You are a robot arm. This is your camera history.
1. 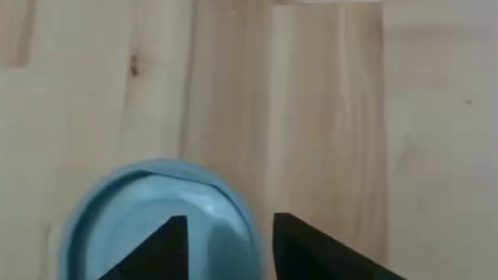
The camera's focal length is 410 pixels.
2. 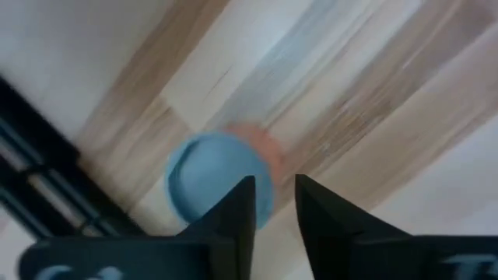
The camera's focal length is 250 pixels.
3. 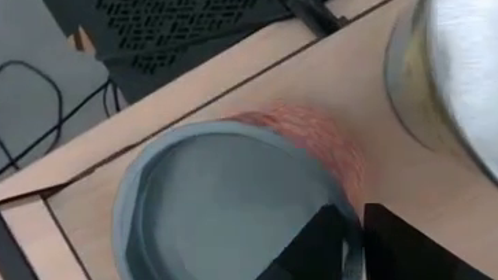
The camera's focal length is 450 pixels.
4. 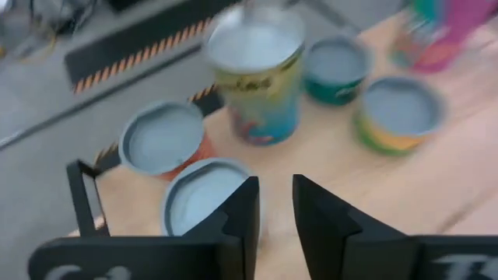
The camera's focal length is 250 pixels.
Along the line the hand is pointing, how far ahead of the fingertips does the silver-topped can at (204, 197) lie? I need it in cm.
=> roughly 4.7 centimetres
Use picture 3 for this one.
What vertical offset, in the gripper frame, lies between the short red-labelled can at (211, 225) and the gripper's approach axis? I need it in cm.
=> down: 0.5 centimetres
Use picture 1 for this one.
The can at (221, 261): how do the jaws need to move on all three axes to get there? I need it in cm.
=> left: 0.1 centimetres, down: 1.6 centimetres and forward: 1.1 centimetres
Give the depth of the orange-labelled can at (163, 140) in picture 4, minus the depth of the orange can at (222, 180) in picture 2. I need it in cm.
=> 5.7 centimetres
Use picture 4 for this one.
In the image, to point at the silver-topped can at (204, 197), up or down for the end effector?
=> down
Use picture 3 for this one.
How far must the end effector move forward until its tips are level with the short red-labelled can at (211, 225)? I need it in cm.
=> roughly 0.8 centimetres
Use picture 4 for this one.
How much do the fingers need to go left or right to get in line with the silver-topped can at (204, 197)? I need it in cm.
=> left: 4.1 centimetres
